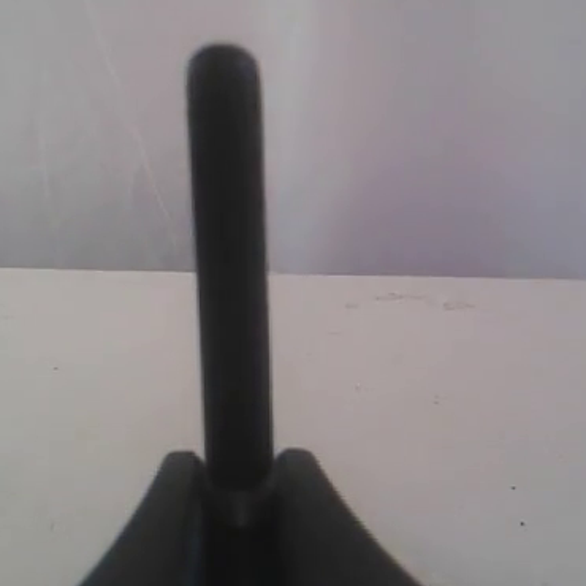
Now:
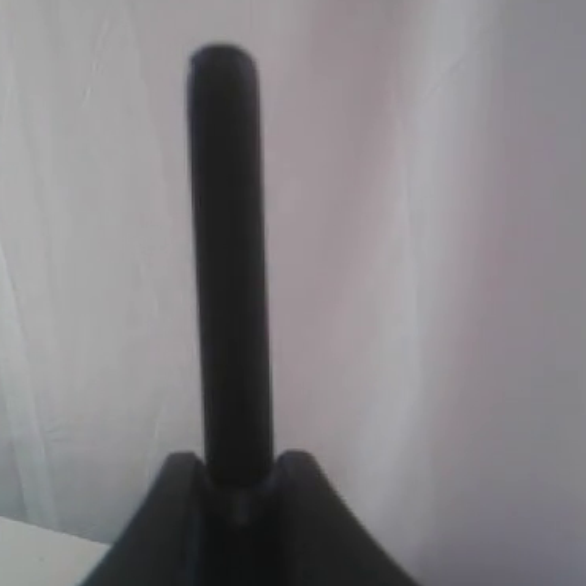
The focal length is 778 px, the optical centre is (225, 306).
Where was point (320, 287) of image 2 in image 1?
out of view
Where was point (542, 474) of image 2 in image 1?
[456, 69]
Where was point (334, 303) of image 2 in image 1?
out of view
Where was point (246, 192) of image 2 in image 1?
moved
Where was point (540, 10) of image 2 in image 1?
out of view
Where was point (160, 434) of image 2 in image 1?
[43, 135]
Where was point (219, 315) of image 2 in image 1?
moved
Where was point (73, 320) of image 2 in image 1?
out of view
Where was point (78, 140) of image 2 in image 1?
out of view
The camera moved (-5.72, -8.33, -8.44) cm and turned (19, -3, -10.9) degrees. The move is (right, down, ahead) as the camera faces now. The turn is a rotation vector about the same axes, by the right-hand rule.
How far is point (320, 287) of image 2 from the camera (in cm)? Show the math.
In image 1: out of view, so can't triangulate
Depth ≈ 73.9 cm
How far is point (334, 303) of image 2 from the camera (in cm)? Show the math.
In image 1: out of view, so can't triangulate
Depth ≈ 73.4 cm
